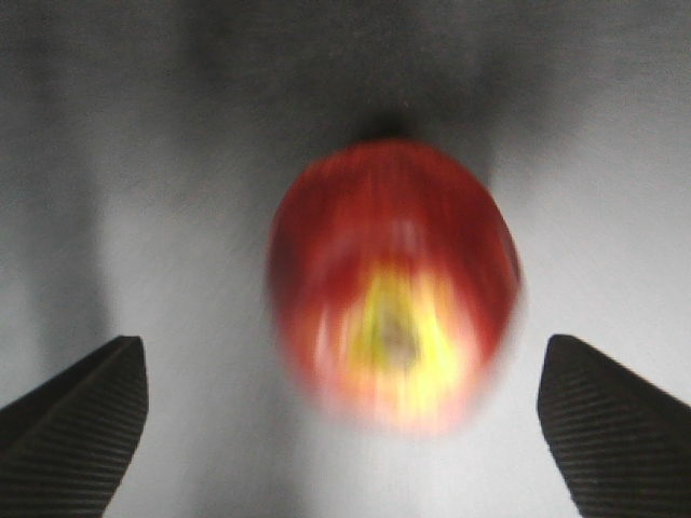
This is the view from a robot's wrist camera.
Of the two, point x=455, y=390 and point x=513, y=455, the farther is point x=513, y=455.
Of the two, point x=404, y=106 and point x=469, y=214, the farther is point x=404, y=106.
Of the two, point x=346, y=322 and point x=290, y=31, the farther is point x=290, y=31.
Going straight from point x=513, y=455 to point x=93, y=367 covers 17.9 cm.
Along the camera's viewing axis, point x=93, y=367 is 10.0 cm out.
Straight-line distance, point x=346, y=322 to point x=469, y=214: 4.1 cm.
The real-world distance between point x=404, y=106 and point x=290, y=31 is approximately 4.7 cm.
